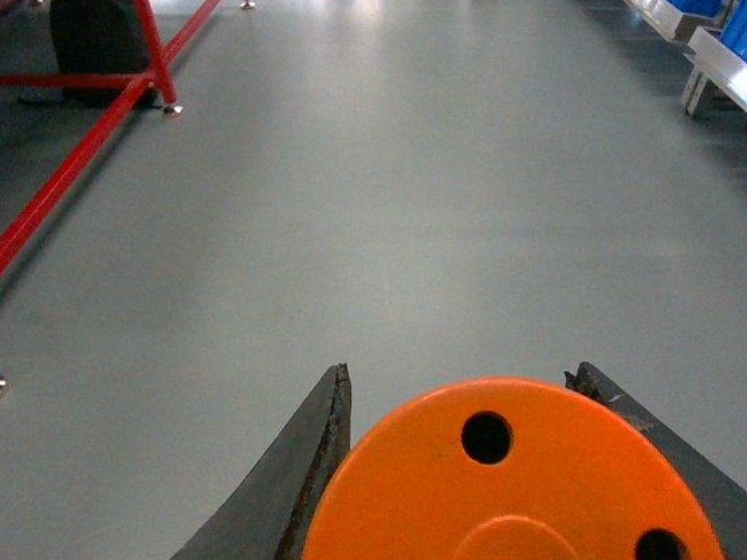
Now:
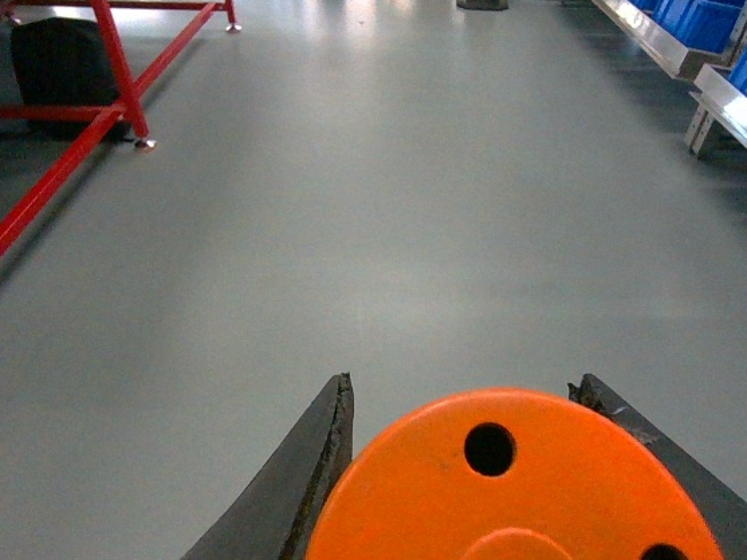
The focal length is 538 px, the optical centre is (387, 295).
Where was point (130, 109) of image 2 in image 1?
[160, 76]
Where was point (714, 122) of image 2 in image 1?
[707, 82]
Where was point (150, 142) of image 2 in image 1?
[178, 108]
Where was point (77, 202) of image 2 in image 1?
[113, 162]
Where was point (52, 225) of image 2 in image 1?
[93, 182]
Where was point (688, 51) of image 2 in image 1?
[683, 15]
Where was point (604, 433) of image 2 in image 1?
on the gripper
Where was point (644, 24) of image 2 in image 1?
out of view
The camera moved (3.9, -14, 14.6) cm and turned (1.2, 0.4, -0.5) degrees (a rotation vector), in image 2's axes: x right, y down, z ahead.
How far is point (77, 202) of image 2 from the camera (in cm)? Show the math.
In image 1: (113, 162)
Lens distortion: small
Without the rotation = (113, 162) rotated by (-1.2, -0.4, 0.5) degrees = (111, 171)
Shift in x = 111 - 77 = 34 px
Pixels from centre = 111 - 387 = -276 px
Depth = (focal length · move right - pixels from centre · move ahead) / shift = (538 · 3.9 - (-276) · 14.6) / 34 = (2098.2 - (-4029.6)) / 34 = 6127.8 / 34 = 180.2 cm
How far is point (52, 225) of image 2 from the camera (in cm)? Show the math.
In image 1: (93, 182)
Lens distortion: small
Without the rotation = (93, 182) rotated by (-1.2, -0.4, 0.5) degrees = (90, 191)
Shift in x = 90 - 52 = 38 px
Pixels from centre = 90 - 387 = -297 px
Depth = (focal length · move right - pixels from centre · move ahead) / shift = (538 · 3.9 - (-297) · 14.6) / 38 = (2098.2 - (-4336.2)) / 38 = 6434.4 / 38 = 169.3 cm
